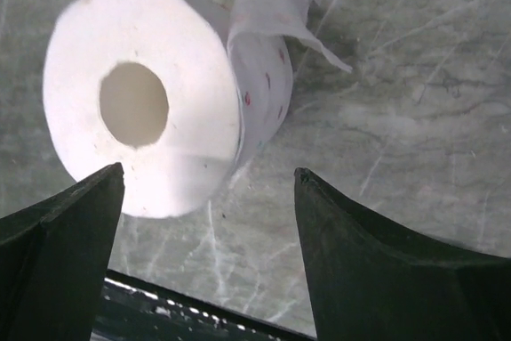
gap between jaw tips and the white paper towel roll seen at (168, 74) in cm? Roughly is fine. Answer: About 5 cm.
